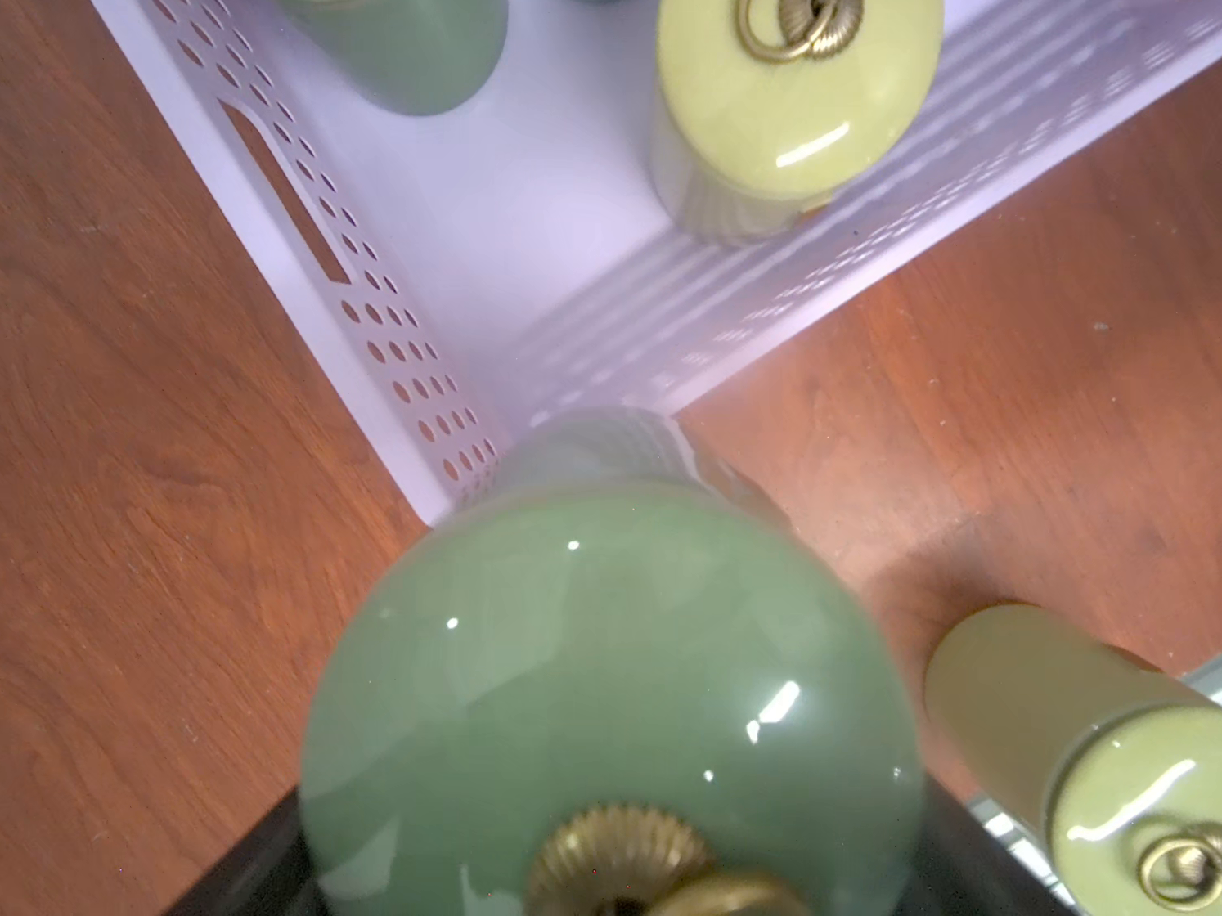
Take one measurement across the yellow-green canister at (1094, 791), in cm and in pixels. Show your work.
Real size ≈ 7.1 cm
Opposite edges: (1053, 865), (1161, 673)
Apparent size = √((1161 - 1053)² + (865 - 673)²) = 220 px
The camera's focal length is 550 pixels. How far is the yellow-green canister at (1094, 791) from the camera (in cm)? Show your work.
Distance = focal length × real size / apparent size = 550 × 7.1 / 220 = 17.8 cm
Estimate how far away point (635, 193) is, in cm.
24.1
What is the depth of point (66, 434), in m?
0.267
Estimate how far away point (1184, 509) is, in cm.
25.1
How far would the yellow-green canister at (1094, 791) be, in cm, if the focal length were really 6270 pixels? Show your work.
Distance = focal length × real size / apparent size = 6270 × 7.1 / 220 = 202.3 cm
